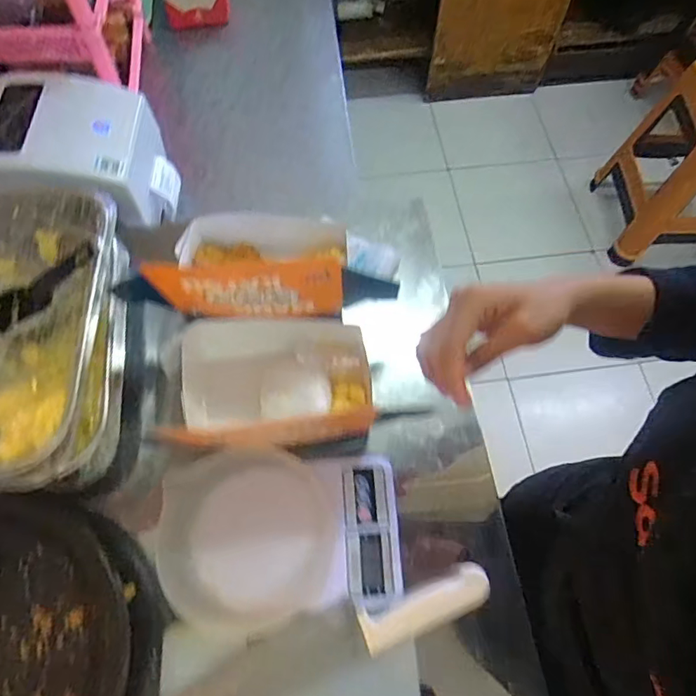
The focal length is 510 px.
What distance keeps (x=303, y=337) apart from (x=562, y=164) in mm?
1712

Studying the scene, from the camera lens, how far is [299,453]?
0.519 m

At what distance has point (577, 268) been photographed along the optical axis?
5.546ft

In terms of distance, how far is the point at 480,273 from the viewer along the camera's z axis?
163.9 cm

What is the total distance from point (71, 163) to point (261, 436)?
20.54 inches

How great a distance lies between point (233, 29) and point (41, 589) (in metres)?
1.030

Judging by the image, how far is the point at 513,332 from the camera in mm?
337

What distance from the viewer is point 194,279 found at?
463 mm

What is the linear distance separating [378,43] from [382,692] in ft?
6.814

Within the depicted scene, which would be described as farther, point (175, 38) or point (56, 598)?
point (175, 38)

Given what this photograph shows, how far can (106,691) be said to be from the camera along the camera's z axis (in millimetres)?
449

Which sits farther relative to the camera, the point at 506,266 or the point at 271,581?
the point at 506,266

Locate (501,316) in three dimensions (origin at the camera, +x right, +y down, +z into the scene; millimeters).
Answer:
(101, -21, 337)

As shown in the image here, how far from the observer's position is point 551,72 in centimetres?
199.2

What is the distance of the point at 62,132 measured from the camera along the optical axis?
2.349ft

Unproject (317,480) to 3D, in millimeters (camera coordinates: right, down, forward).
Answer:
(-31, 133, 512)

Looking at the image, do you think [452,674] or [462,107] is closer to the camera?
[452,674]

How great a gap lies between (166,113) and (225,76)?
15.4cm

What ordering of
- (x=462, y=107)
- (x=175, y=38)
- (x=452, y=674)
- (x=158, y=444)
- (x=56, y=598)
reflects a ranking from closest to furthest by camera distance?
(x=56, y=598) < (x=158, y=444) < (x=452, y=674) < (x=175, y=38) < (x=462, y=107)

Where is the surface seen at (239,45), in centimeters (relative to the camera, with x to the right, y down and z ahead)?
(-22.2, -62.0, 104.8)

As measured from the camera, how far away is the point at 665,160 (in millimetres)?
1693

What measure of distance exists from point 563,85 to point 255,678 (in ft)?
7.539

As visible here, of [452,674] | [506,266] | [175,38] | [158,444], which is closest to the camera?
[158,444]
